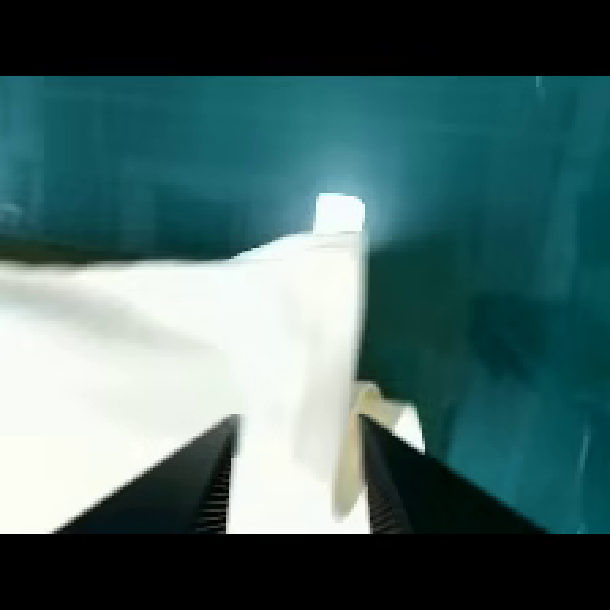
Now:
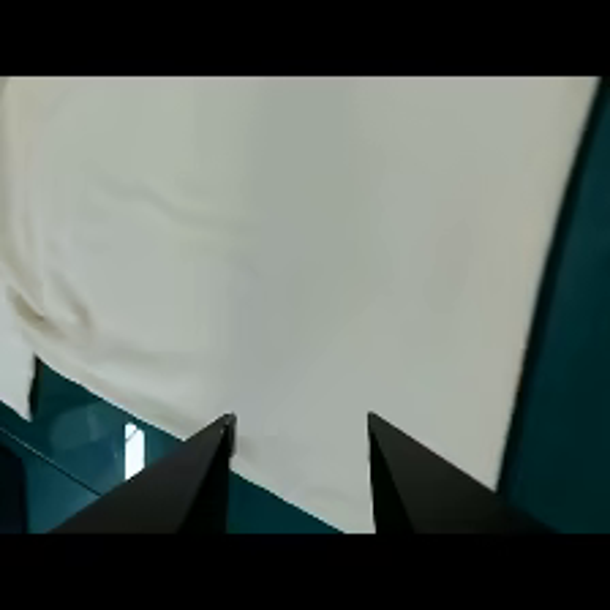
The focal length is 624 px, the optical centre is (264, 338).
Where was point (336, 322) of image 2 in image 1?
out of view
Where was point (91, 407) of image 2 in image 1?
out of view
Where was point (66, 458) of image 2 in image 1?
out of view
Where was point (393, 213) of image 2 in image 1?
out of view
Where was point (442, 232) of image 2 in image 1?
out of view
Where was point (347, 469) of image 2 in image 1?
out of view
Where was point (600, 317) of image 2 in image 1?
out of view
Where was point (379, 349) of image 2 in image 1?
out of view
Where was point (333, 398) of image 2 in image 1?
out of view
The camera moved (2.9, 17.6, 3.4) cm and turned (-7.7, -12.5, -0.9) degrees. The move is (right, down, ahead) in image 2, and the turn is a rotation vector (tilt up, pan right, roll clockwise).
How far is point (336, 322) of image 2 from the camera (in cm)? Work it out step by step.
In image 1: out of view, so can't triangulate
Depth ≈ 35.4 cm
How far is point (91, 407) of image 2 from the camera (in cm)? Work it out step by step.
In image 1: out of view, so can't triangulate
Depth ≈ 56.4 cm
